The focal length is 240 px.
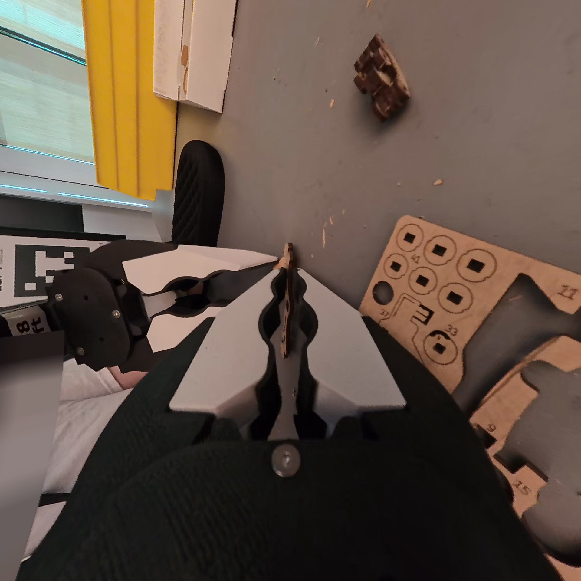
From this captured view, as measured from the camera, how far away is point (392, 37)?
101 millimetres

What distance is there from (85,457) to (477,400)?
13.59 inches

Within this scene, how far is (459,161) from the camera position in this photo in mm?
85

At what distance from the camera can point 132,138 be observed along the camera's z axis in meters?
0.35

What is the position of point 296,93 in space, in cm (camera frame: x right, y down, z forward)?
(0.3, -12.2, 15.1)

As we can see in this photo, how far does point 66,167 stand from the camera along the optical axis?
2089 mm

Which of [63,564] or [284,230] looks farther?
[284,230]

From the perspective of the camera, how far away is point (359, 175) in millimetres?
117

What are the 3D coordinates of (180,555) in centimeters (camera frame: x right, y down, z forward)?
(-1.8, 4.2, 3.9)

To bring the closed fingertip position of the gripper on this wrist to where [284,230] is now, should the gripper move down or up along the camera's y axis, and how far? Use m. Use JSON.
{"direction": "up", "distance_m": 0.028}

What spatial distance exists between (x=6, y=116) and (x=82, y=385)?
2.77 metres

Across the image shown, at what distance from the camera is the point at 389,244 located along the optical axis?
0.332ft

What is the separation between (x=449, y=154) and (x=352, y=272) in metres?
0.06

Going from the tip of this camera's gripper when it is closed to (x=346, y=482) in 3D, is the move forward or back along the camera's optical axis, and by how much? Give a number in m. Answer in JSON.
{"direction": "back", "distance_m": 0.106}

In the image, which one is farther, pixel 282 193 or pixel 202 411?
pixel 282 193

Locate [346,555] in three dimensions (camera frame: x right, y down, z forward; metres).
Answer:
(0.009, 0.042, 0.039)

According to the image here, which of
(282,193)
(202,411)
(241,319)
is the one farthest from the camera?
(282,193)

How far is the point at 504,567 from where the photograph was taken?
0.04 metres

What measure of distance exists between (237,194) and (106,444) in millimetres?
206

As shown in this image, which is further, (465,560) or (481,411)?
(481,411)

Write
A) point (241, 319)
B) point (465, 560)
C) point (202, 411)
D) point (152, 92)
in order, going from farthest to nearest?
point (152, 92)
point (241, 319)
point (202, 411)
point (465, 560)

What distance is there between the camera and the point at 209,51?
20.8 centimetres

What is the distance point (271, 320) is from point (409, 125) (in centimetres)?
9.7

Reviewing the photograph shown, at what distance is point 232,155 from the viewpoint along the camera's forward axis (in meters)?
0.23

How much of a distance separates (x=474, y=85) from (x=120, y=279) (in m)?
0.21

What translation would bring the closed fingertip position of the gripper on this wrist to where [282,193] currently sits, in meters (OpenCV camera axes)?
(-0.004, -0.054, 0.015)

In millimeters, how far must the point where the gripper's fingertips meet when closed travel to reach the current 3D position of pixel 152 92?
370
